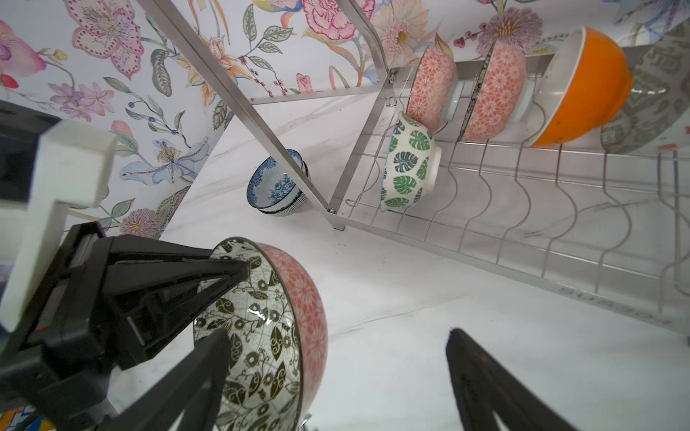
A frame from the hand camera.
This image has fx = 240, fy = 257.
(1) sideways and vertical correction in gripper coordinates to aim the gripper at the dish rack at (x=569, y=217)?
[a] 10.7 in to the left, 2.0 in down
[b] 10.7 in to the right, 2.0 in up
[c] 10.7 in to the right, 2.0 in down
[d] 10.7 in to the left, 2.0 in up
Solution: [c]
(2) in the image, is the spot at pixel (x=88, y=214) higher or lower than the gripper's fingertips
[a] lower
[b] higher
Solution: [b]
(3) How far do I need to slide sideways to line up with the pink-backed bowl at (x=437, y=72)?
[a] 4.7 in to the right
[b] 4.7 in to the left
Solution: [a]
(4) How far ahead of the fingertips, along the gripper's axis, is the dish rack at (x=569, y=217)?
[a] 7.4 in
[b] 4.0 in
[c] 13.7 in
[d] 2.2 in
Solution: [a]
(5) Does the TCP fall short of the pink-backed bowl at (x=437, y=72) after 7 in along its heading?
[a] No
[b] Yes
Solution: [b]
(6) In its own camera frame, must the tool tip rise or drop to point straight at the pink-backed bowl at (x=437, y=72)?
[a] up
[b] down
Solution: [a]
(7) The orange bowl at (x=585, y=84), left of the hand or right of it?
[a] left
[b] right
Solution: [b]
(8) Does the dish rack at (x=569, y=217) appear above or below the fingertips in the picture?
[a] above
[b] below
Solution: [a]
